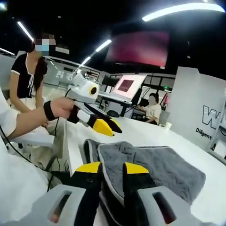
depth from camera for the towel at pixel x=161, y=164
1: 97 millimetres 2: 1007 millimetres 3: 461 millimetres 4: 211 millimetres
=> 4
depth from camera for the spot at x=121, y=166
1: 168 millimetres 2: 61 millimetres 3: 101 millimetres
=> 1
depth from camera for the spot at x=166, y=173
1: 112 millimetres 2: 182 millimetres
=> 2
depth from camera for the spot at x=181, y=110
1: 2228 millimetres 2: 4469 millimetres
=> 1
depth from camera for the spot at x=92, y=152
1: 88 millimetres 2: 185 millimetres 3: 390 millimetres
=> 2
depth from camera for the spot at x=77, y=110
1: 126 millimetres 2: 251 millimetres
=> 2
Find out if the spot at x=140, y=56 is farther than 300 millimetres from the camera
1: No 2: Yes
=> 2
